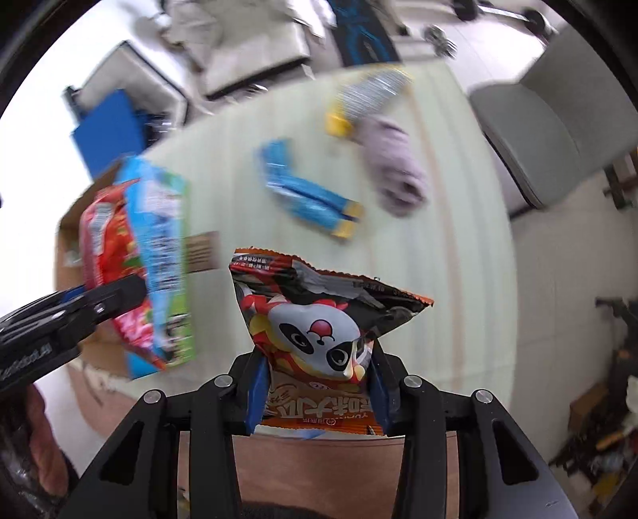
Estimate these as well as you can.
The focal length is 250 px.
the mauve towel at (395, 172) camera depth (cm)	24.1
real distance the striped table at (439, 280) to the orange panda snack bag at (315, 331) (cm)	21.3
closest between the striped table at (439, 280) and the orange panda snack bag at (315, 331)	orange panda snack bag
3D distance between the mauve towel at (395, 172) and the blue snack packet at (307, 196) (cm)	10.2
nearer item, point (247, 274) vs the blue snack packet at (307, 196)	point (247, 274)
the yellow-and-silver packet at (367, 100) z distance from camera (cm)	24.8
